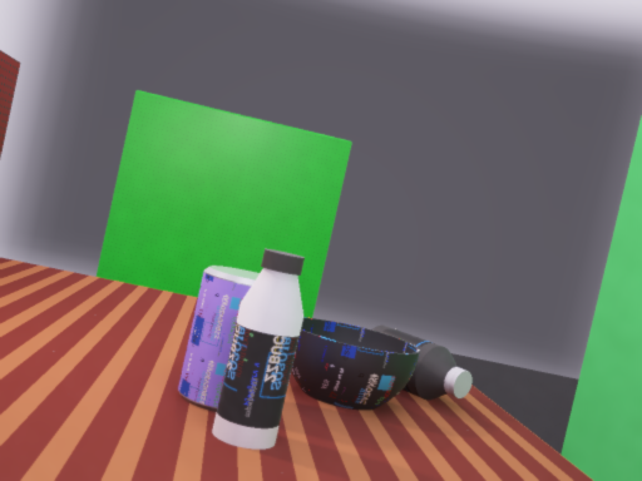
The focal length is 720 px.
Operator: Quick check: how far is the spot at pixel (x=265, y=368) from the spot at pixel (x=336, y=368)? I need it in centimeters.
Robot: 15.8
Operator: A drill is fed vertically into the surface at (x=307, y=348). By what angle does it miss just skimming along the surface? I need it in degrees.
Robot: 6
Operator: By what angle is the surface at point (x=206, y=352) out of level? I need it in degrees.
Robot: 90
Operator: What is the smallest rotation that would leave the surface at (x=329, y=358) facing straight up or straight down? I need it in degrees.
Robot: 82
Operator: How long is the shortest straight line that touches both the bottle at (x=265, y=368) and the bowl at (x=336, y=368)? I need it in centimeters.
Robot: 11.1
